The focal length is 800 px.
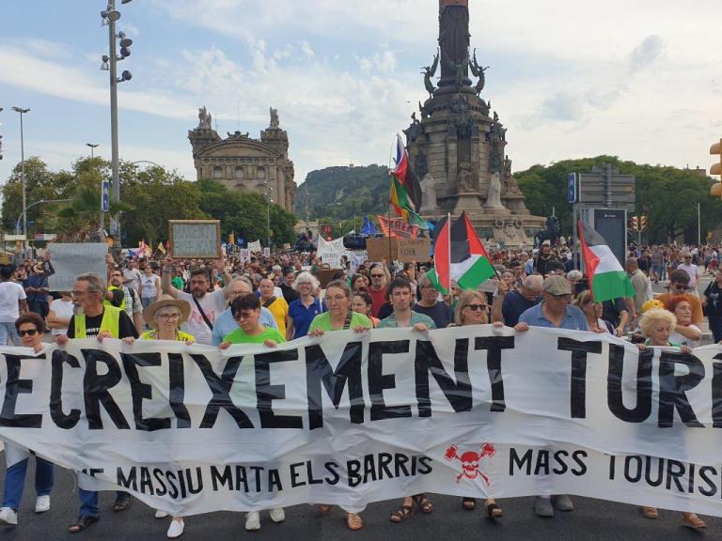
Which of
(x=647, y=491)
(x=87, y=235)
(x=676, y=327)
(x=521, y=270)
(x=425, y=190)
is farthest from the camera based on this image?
(x=425, y=190)

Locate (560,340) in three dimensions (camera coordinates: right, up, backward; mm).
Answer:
(1459, -511, -5834)

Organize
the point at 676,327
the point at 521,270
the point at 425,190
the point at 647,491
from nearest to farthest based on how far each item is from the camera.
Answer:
the point at 647,491
the point at 676,327
the point at 521,270
the point at 425,190

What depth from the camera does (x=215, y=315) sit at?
872 centimetres

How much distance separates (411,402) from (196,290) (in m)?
3.66

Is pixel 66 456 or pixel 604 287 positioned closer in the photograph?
pixel 66 456

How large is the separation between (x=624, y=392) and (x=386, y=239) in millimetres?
12178

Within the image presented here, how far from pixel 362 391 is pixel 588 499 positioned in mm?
1909

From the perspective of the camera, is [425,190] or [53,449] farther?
[425,190]

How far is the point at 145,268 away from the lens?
62.3 feet

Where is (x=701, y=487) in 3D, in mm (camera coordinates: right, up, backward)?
(2314, -1477, -5409)

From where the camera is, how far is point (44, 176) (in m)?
68.2

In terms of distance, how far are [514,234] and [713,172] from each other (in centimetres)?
3922

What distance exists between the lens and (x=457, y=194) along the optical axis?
48.6 metres

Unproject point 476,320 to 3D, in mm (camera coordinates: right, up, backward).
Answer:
(914, -399, -6352)

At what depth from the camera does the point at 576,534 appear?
531 cm

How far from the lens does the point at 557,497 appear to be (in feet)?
19.4

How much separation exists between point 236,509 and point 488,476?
177 centimetres

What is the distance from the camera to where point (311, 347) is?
593cm

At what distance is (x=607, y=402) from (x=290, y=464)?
7.53ft

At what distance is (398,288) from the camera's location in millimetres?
6535

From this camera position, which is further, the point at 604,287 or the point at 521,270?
the point at 521,270

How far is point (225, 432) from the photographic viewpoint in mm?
5784
